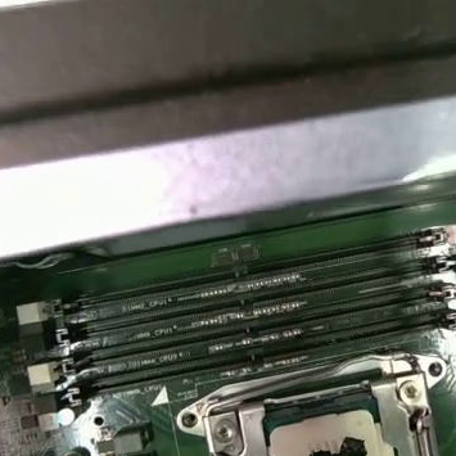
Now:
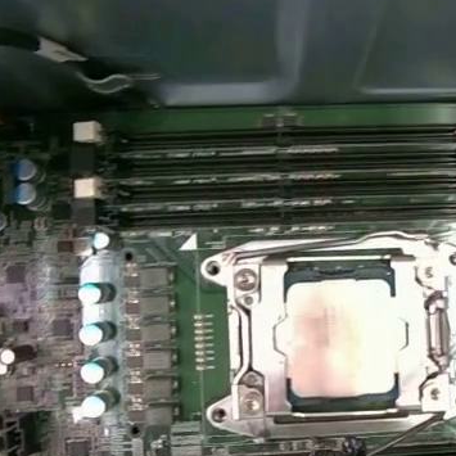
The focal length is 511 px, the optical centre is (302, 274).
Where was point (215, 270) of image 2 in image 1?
[191, 421]
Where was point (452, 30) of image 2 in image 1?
hidden
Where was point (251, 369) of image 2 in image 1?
out of view
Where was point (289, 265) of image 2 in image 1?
[267, 406]
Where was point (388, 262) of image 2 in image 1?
[368, 387]
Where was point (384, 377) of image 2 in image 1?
out of view
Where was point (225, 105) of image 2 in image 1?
[175, 245]
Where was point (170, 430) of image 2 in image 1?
out of view
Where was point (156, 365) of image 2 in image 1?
out of view
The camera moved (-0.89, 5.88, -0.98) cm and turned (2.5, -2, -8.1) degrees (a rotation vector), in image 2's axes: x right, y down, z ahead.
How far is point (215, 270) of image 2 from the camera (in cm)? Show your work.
Same point in image 1: (191, 421)
Lens distortion: small
With the camera's turn undone = (191, 421) rotated by (-2.5, 2, 8.1) degrees = (187, 428)
Disparity in y = 428 − 270 = 158 px
Pixels from centre = 428 − 274 = 154 px
Depth = (focal length × move down − pixels from centre × move ahead) / disparity = (511 × 5.88 − 154 × (-0.98)) / 158 = (3004.68 − (-150.92)) / 158 = 3155.6 / 158 = 20.0 cm
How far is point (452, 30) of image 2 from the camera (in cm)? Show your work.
Same point in image 1: hidden, so can't triangulate
Depth ≈ 15.2 cm
